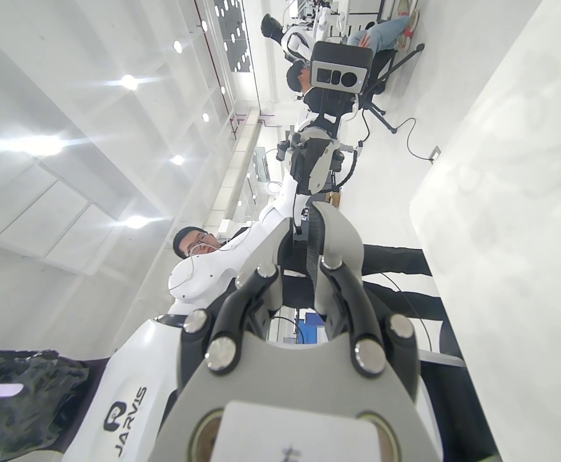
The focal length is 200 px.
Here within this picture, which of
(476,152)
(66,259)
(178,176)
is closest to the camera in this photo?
(476,152)

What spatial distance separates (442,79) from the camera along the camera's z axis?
4.580 feet

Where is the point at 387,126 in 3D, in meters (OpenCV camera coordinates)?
(0.951, -0.952, 2.064)

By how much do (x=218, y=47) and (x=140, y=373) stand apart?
6689mm

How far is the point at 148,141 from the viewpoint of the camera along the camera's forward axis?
3605 mm

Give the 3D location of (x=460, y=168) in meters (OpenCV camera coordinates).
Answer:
(0.295, -0.086, 0.354)

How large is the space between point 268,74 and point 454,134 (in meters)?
6.34

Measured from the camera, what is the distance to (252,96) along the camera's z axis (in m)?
5.91

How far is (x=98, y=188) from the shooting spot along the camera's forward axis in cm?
303.6

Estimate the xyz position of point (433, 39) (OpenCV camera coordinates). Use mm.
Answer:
(1040, -1355, 1498)

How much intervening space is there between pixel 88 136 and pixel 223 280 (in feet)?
12.79

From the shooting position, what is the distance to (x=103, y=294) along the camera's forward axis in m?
3.18

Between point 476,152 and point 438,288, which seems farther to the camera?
point 438,288

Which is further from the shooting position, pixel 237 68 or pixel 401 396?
pixel 237 68

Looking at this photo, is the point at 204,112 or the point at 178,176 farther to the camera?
the point at 204,112

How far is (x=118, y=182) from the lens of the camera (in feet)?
10.67

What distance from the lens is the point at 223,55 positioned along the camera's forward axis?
512.8cm

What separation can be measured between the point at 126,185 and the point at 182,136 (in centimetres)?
149.8

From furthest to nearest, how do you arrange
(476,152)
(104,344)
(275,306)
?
(104,344), (476,152), (275,306)

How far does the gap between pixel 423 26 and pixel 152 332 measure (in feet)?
8.45

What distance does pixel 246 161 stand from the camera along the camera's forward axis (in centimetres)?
556.0

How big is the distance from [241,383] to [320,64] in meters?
0.27

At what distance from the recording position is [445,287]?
1.229ft
